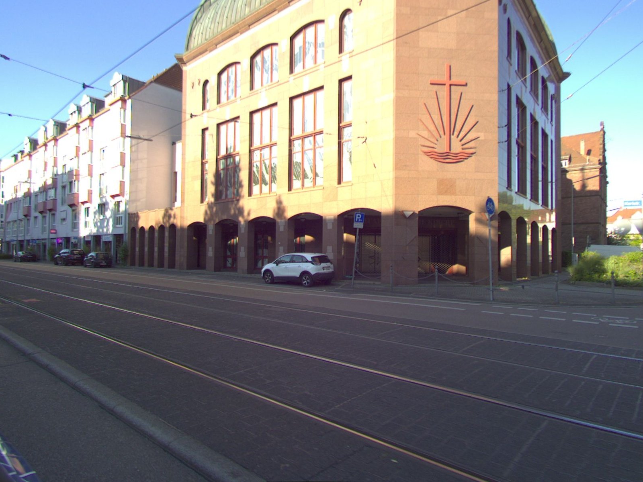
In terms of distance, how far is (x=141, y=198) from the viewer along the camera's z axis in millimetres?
38580

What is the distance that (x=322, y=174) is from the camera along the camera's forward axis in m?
21.5

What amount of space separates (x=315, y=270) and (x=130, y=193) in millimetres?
26515

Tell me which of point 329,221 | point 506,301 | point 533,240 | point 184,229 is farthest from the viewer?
point 184,229

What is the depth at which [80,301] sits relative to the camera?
14.1m

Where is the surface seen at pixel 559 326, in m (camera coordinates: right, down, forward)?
(6.43, 2.24, 11.00)

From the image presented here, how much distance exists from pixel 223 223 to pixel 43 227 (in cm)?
4392

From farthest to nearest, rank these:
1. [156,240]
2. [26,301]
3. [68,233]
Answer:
1. [68,233]
2. [156,240]
3. [26,301]

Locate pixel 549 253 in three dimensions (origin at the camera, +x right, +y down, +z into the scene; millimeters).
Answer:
(17036, 919, 30350)

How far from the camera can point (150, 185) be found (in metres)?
39.4

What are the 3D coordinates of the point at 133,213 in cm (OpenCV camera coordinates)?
(-1799, -261, 3801)

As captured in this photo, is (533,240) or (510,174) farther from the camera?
(533,240)

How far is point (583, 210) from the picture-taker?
212 ft

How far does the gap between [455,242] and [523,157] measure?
6.55 metres

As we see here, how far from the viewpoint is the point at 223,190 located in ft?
92.0

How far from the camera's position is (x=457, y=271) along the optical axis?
81.5 ft

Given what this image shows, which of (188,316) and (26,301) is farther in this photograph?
(26,301)

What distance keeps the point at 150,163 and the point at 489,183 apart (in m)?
32.5

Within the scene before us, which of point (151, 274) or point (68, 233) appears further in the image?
point (68, 233)

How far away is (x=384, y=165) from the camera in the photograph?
749 inches

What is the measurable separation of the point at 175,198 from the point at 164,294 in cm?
2450

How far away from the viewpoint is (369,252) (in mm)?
26662

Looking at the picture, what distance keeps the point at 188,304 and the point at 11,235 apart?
73.0 meters
